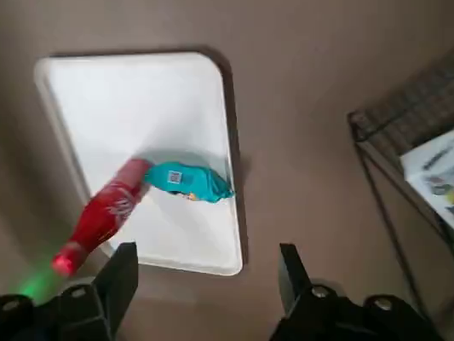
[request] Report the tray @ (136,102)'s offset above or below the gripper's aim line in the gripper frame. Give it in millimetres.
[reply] You'd move 68 millimetres up.
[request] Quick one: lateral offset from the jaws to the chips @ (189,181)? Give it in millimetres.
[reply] Approximately 45 millimetres left.
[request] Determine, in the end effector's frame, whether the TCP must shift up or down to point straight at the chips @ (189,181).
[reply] Move the gripper down.
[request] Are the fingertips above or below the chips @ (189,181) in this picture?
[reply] The fingertips appear below the chips @ (189,181) in the picture.
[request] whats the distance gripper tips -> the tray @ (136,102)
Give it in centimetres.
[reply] Something like 32.9 centimetres.
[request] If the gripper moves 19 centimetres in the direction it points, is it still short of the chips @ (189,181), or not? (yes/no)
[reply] yes
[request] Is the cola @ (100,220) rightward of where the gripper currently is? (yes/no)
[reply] no
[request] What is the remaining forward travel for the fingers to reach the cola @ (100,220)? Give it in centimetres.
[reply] About 22.4 centimetres.
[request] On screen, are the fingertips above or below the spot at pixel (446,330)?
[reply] The fingertips appear above the spot at pixel (446,330) in the frame.
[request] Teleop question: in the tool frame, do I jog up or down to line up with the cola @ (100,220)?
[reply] Go down.
